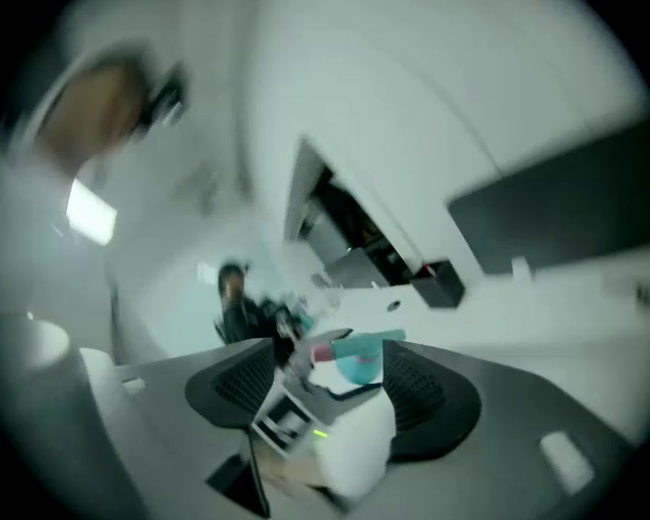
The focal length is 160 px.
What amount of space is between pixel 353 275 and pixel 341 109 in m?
0.886

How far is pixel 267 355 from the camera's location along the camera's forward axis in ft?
0.285

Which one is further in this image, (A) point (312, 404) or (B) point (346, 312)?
(B) point (346, 312)

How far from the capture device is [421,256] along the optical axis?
2.369ft

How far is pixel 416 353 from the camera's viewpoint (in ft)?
0.208

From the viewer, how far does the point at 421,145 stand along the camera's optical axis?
42.0 cm

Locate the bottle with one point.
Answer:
(358,360)

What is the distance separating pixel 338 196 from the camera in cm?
157.2

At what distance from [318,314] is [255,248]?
1899 mm

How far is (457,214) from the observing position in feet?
0.876

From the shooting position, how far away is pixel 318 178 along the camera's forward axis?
4.230ft

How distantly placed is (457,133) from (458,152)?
0.059m

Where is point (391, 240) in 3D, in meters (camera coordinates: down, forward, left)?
(-0.102, 0.791, -0.345)

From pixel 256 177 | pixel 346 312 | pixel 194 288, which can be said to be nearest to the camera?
pixel 346 312

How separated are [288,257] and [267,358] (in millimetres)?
2812

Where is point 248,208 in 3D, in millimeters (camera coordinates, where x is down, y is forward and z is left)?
(-942, 2707, 1396)

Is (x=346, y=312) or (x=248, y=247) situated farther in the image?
(x=248, y=247)

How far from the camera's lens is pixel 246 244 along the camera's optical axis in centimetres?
263.7
